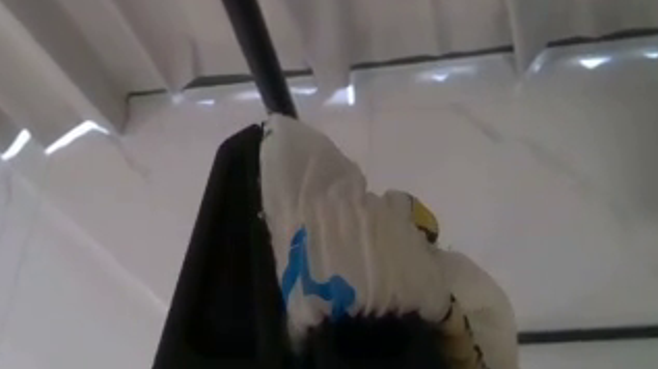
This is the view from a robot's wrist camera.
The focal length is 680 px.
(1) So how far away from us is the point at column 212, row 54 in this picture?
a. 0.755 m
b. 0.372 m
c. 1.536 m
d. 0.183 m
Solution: c. 1.536 m
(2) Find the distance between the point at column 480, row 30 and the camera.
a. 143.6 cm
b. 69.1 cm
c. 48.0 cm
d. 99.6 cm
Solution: a. 143.6 cm
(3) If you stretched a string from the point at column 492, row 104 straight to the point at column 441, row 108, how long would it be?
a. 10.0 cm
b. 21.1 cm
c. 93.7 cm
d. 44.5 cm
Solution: a. 10.0 cm
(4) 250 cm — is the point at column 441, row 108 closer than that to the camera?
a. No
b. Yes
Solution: b. Yes
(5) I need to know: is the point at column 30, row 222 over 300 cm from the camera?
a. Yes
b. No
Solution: b. No
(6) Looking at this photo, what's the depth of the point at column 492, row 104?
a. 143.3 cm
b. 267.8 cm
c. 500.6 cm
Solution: a. 143.3 cm
